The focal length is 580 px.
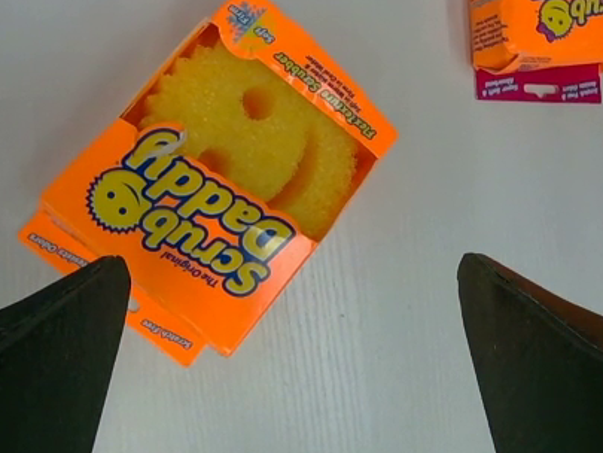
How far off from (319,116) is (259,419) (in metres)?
0.155

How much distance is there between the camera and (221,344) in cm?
25.3

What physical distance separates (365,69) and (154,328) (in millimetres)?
179

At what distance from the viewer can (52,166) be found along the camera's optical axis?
0.263 m

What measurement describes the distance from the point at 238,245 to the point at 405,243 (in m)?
0.118

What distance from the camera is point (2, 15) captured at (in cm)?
25.4

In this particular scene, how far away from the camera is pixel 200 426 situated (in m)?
0.290

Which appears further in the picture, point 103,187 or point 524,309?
point 103,187

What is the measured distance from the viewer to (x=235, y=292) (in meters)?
0.253

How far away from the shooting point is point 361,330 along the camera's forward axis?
1.059 ft

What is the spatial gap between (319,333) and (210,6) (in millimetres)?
179

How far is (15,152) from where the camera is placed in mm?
257

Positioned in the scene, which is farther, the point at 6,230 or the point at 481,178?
the point at 481,178

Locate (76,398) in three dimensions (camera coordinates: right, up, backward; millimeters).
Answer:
(-45, -34, -116)

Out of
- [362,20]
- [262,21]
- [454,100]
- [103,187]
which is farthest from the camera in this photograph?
[454,100]

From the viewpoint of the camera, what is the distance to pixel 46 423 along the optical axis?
0.103 metres

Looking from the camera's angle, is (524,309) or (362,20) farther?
(362,20)

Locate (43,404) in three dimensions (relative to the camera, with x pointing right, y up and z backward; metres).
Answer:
(-0.045, -0.031, -0.102)

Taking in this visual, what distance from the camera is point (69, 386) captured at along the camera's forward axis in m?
0.113

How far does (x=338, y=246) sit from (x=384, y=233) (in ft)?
0.096

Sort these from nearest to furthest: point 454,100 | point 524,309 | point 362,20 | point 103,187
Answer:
point 524,309 < point 103,187 < point 362,20 < point 454,100

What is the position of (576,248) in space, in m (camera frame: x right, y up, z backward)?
(0.178, -0.014, -0.380)

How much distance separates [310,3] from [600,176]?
0.227m
